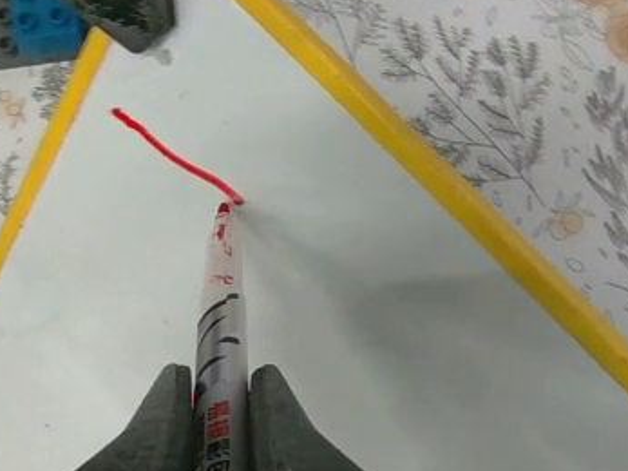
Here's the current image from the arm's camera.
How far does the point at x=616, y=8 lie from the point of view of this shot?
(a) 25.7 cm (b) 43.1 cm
(b) 43.1 cm
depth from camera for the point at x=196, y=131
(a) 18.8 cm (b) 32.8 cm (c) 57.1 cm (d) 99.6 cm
(a) 18.8 cm
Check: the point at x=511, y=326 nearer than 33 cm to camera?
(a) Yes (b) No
(a) Yes
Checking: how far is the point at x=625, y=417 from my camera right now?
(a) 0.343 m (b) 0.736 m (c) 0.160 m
(c) 0.160 m
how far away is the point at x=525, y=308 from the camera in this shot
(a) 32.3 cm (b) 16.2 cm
(b) 16.2 cm
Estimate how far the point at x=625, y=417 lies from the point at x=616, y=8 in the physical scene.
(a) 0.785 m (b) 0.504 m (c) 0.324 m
(c) 0.324 m
